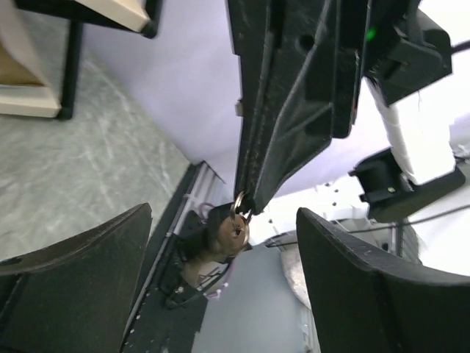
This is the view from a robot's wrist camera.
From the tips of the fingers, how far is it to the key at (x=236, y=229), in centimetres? 2.2 cm
